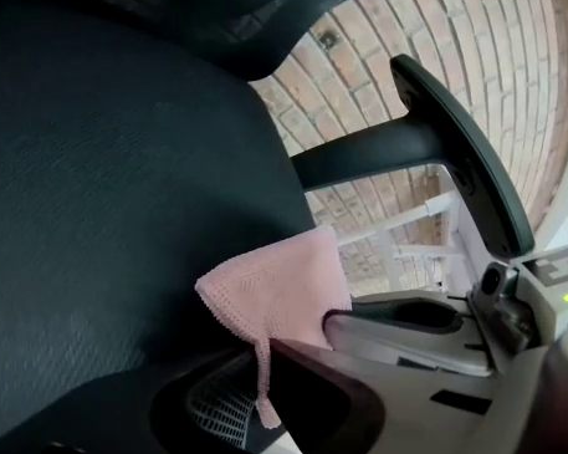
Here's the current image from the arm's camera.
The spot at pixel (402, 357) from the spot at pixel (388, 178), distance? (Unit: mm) 579
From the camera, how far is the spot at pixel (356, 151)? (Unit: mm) 208
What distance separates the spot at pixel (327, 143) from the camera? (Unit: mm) 225
